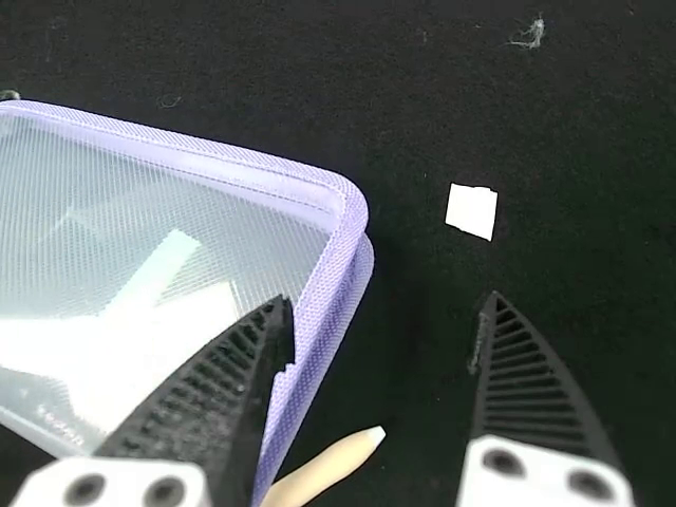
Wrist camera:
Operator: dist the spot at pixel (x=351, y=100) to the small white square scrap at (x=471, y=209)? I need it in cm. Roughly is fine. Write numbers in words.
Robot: eight centimetres
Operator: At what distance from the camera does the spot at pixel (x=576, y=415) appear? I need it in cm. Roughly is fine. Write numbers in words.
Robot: nine centimetres
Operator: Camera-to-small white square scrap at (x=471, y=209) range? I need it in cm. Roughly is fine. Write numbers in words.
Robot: twenty-one centimetres
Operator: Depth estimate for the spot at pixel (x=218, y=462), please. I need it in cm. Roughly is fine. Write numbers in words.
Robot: eight centimetres
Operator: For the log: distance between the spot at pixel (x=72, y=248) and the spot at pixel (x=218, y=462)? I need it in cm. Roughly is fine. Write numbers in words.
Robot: seventeen centimetres
